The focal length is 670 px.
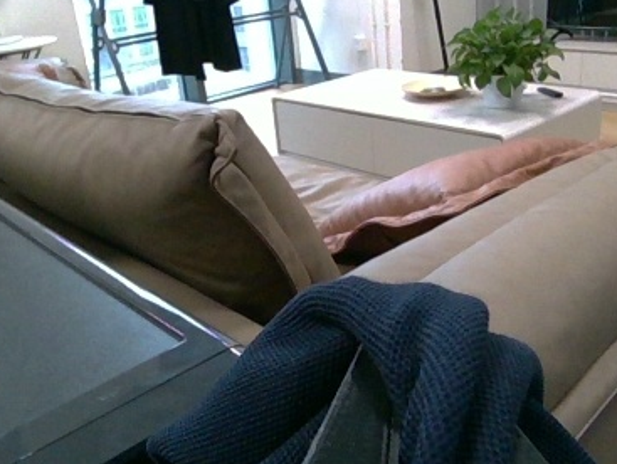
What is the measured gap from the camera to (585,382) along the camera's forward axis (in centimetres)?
62.9

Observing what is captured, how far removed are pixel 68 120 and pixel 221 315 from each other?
0.358 metres

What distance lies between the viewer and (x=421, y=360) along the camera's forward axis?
82 mm

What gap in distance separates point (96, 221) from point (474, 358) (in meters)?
0.791

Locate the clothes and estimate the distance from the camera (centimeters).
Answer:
(446, 362), 7.8 centimeters

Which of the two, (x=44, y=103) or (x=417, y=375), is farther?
(x=44, y=103)

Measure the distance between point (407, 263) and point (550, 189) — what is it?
12.03 inches

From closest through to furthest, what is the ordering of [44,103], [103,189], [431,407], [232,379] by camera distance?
[431,407], [232,379], [103,189], [44,103]

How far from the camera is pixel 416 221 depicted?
1034 mm

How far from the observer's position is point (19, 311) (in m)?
0.431

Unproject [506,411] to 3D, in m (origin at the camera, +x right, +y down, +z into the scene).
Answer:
(0.022, 0.020, 0.074)

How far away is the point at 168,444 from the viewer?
0.103 m

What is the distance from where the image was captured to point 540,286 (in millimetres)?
659

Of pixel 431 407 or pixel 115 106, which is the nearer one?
pixel 431 407

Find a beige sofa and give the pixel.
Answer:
(597, 261)

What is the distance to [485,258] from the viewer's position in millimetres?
711

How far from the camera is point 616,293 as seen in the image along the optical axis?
2.277ft

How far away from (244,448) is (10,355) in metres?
0.328

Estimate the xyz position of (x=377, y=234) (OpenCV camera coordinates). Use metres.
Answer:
(0.114, 0.004, 1.107)
